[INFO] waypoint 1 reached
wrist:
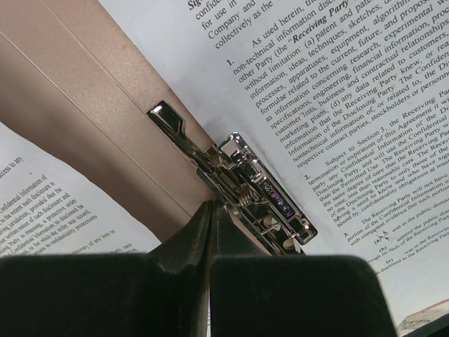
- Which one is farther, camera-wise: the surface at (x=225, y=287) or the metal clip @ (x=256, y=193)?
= metal clip @ (x=256, y=193)
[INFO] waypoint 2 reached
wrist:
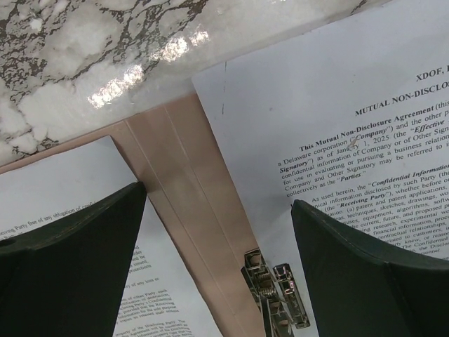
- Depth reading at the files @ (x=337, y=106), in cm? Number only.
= 13.1
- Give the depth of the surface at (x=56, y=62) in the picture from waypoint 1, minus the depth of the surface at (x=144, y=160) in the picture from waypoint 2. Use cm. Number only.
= -3.2
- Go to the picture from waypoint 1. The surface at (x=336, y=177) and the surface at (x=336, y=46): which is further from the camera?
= surface at (x=336, y=177)
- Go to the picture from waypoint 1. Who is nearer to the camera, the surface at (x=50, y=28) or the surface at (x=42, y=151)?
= surface at (x=50, y=28)
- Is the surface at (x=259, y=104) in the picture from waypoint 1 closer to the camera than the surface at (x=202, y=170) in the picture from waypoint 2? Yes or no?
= Yes.
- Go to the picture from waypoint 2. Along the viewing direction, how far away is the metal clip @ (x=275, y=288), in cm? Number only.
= 18.9
